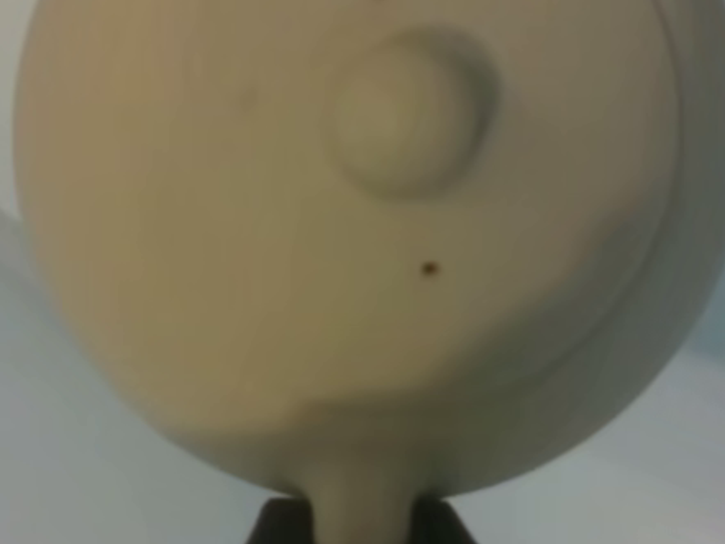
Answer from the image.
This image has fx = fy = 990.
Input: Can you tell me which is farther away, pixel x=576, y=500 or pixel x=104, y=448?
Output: Pixel x=104, y=448.
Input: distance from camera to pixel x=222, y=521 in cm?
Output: 38.6 cm.
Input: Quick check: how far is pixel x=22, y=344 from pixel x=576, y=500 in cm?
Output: 21.6 cm.
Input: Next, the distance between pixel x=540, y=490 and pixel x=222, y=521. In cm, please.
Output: 12.6 cm.
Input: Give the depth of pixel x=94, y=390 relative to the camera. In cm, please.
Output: 39.1 cm.
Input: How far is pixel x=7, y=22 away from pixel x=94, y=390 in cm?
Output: 14.9 cm.
